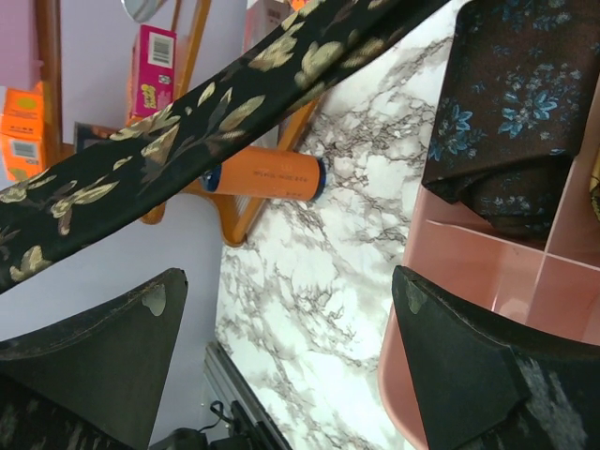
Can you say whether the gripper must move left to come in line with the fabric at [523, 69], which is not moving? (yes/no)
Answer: No
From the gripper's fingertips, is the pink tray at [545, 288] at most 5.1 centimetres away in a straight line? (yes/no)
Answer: No
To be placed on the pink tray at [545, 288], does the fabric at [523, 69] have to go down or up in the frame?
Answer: Down
